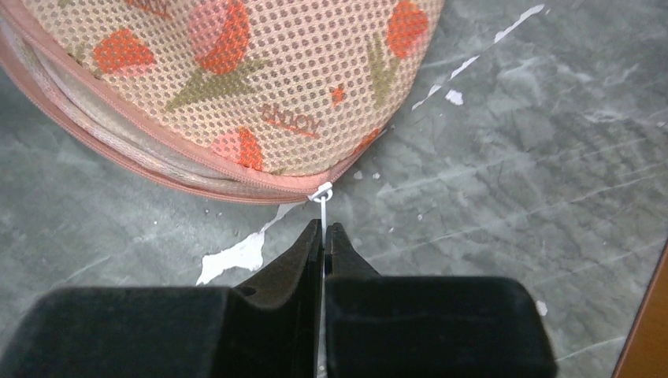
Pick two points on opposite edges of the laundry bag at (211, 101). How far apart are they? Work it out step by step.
Actual size: about 14.2 cm
Opposite edges: (32, 101), (402, 101)
Size in pixels = 402 - 32 = 370 px
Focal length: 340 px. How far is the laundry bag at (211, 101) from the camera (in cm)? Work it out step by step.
Distance from the camera = focal length * actual size / size in pixels = 340 * 14.2 / 370 = 13.0 cm
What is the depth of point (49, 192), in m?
0.158
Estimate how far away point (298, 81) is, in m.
0.120
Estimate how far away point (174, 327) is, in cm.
3.1
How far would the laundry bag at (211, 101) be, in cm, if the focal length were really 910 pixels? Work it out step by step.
Distance from the camera = focal length * actual size / size in pixels = 910 * 14.2 / 370 = 34.9 cm
